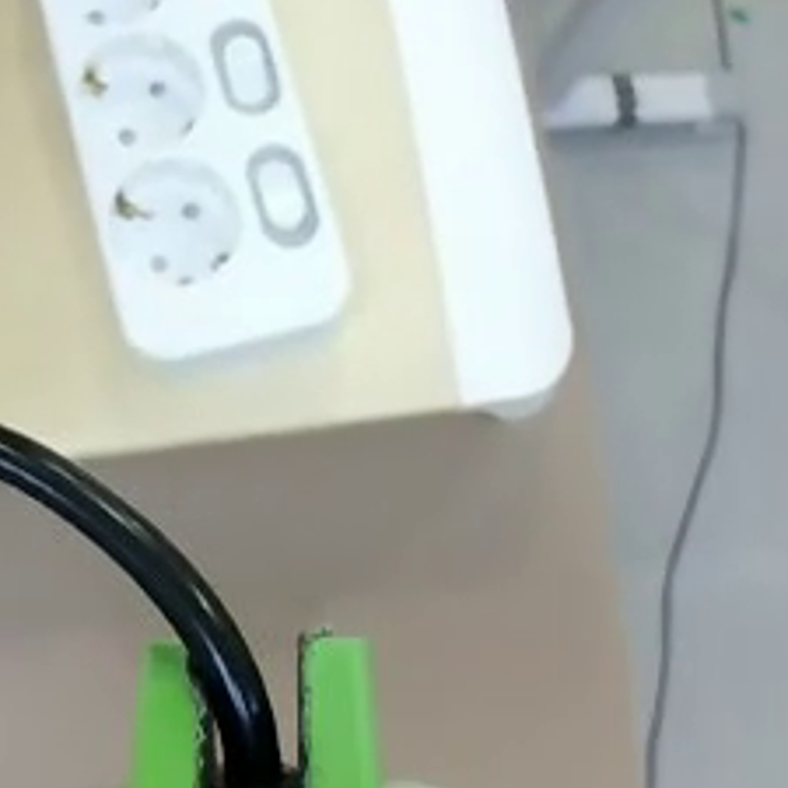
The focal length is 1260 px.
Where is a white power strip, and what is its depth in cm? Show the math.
Position in the image: (201, 173)
Edges: (67, 114), (284, 57)
Apparent size = √((284 − 67)² + (114 − 57)²) = 224 px
Real size ≈ 6.8 cm
Depth = focal length × real size / apparent size = 1260 × 6.8 / 224 = 38.2 cm
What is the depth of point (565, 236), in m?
1.410
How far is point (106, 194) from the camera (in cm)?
36.6
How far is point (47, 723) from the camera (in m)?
0.430
